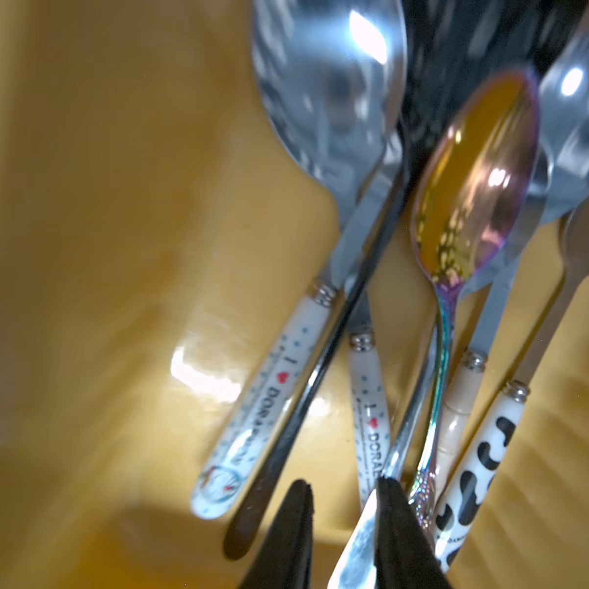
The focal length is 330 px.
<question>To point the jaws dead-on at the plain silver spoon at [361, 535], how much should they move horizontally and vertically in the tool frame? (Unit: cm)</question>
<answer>right 0.7; down 4.1</answer>
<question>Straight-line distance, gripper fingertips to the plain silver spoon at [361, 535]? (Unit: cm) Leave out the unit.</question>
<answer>4.3</answer>
